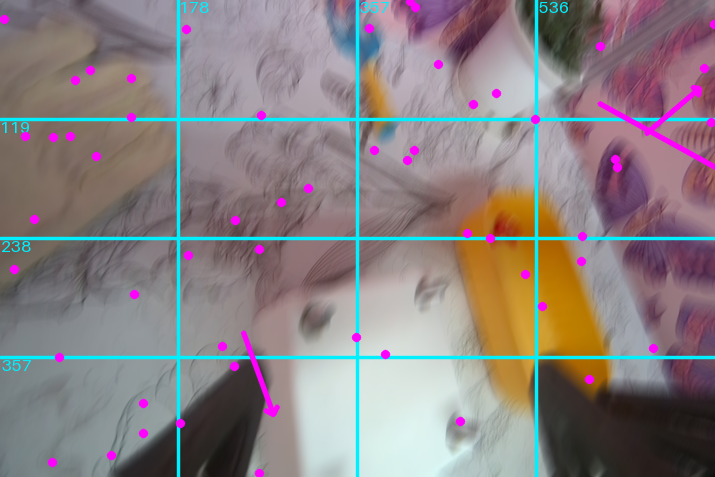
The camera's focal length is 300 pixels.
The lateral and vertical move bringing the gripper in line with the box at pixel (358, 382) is 2.4 cm left and 7.0 cm down.
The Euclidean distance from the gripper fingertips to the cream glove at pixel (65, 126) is 28.9 cm.
